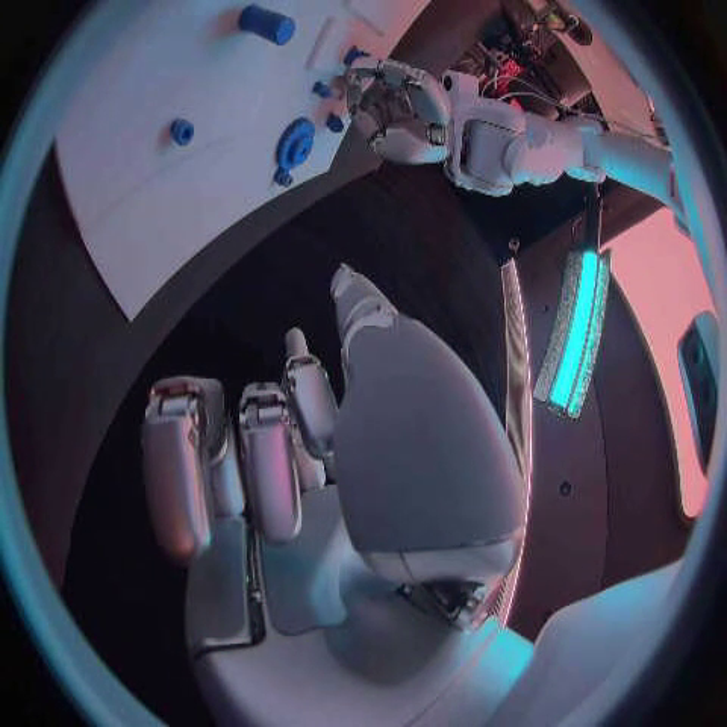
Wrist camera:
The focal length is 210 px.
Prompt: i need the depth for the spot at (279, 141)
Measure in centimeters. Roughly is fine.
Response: 18 cm

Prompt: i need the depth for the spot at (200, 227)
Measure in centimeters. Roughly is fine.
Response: 17 cm

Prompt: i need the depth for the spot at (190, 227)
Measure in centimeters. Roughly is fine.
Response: 15 cm

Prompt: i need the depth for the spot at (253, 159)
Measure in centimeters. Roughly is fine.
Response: 17 cm

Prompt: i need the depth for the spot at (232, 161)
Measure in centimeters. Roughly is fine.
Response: 14 cm

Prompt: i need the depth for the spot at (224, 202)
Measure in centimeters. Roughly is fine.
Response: 18 cm

